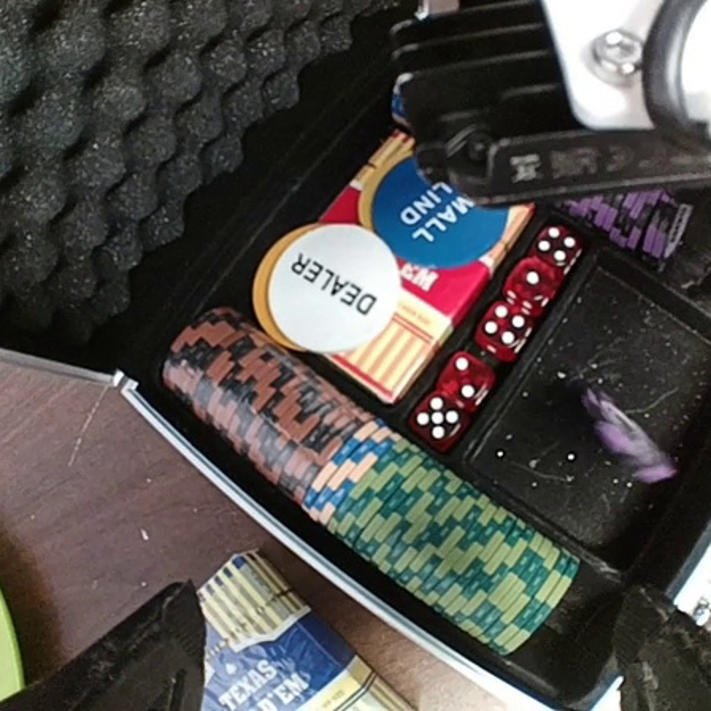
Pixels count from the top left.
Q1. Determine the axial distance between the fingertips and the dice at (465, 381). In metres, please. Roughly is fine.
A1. The dice at (465, 381) is 0.10 m ahead.

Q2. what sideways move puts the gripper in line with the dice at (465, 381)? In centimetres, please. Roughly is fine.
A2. 2 cm right, approximately.

